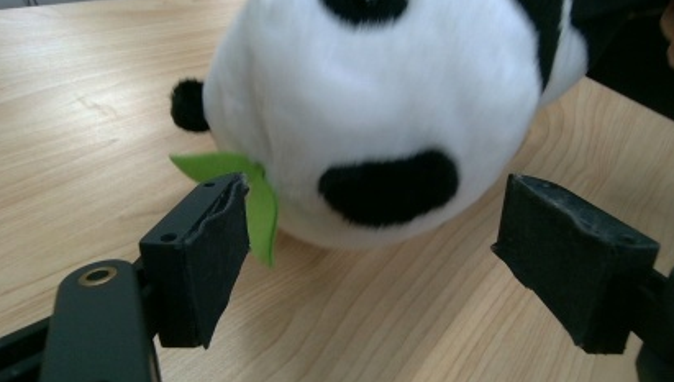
The surface at (x=35, y=268) sits 6 inches from the camera.
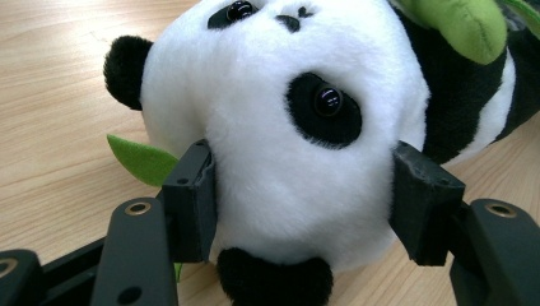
The surface at (x=139, y=131) sits 7 inches from the camera.
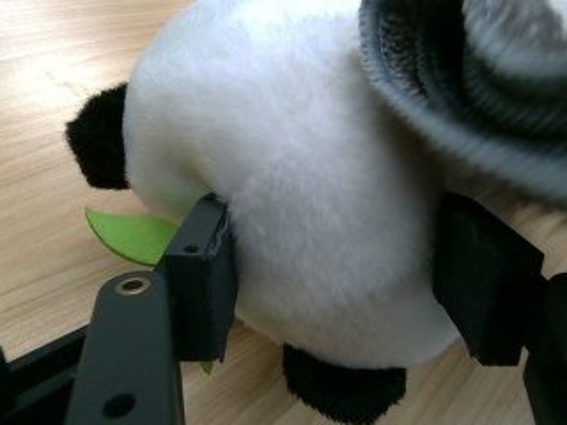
The surface at (x=179, y=177) sits 4 inches from the camera.
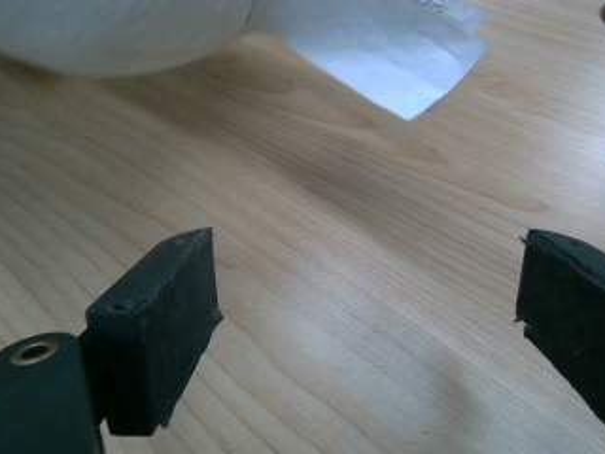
The surface at (x=600, y=167) sits 7 inches from the camera.
